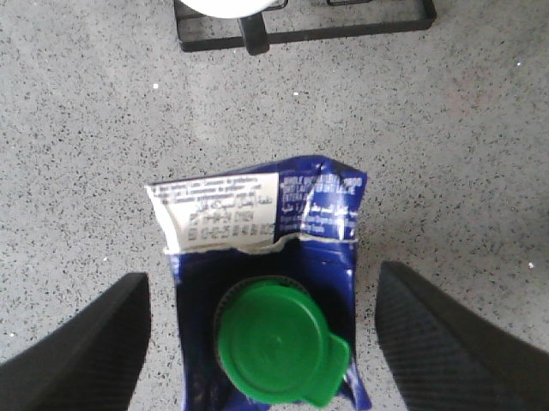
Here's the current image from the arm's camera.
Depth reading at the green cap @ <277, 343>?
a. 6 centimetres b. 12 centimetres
b. 12 centimetres

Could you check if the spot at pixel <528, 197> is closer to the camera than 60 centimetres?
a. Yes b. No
a. Yes

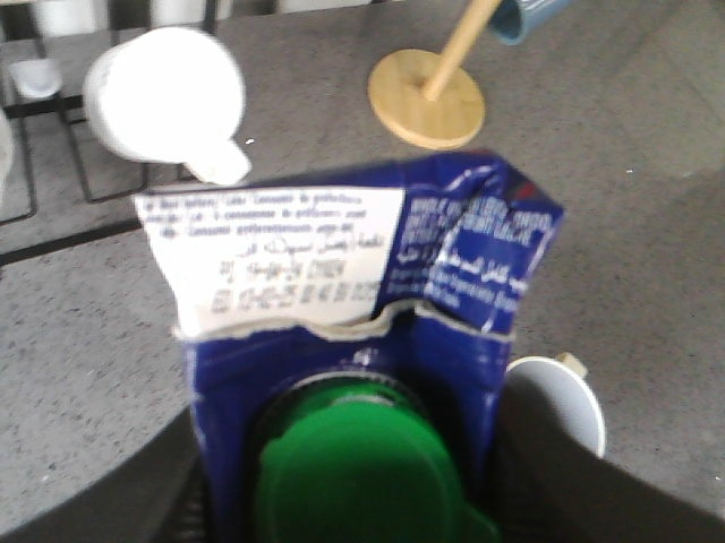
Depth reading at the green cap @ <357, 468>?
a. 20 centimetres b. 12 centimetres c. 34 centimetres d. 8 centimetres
d. 8 centimetres

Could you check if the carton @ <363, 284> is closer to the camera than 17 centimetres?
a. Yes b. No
a. Yes

